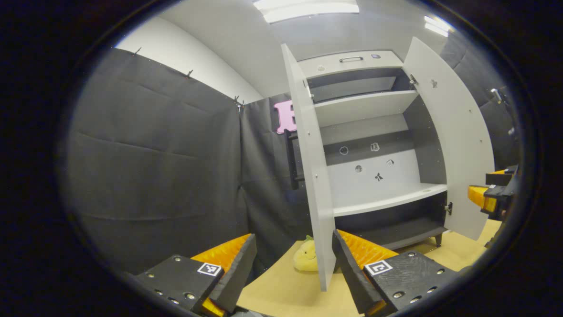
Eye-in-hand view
[request] Which is nearest the camera out of the spot at pixel <379, 188> and the spot at pixel <235, 186>?
[reply] Depth-wise, of the spot at pixel <379, 188> and the spot at pixel <235, 186>, the nearer is the spot at pixel <379, 188>.
[request] the depth at the spot at pixel <207, 106>?
[reply] Along the camera's viewing axis, the spot at pixel <207, 106> is 111.4 centimetres out.
[request] Measure the spot at pixel <235, 186> to the spot at pixel <391, 172>, straight line.
[reply] The Euclidean distance from the spot at pixel <235, 186> to the spot at pixel <391, 172> measures 102.1 centimetres.
[request] Let me know the depth of the spot at pixel <270, 142>.
[reply] The camera is separated from the spot at pixel <270, 142> by 106.2 centimetres.
[request] Depth ordering question: the spot at pixel <391, 172> in front of the spot at pixel <246, 214> relative to the camera? Answer yes or no.
[reply] yes
